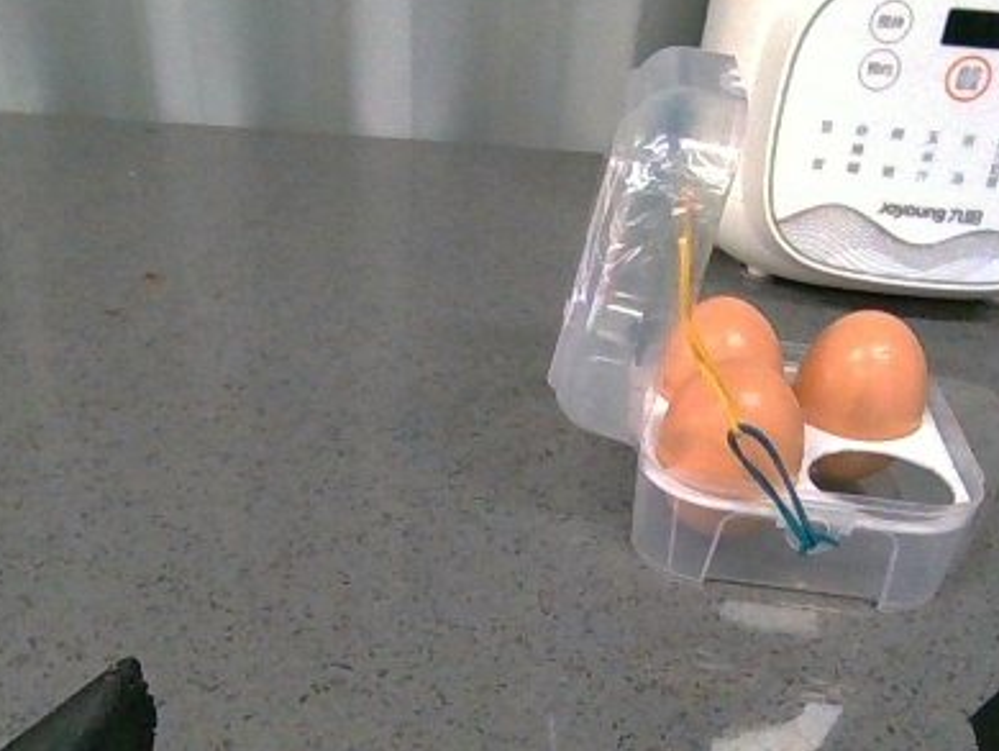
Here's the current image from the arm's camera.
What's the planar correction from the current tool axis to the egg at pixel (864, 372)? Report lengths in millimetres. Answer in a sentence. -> The in-plane displacement from the gripper axis to the egg at pixel (864, 372) amounts to 118 millimetres right and 65 millimetres down.
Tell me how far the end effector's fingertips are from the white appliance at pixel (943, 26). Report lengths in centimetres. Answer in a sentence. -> The straight-line distance between the gripper tips and the white appliance at pixel (943, 26) is 44.1 centimetres.
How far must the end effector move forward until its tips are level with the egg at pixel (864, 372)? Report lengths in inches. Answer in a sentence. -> The fingertips would draw even with the egg at pixel (864, 372) after a forward move of 8.9 inches.
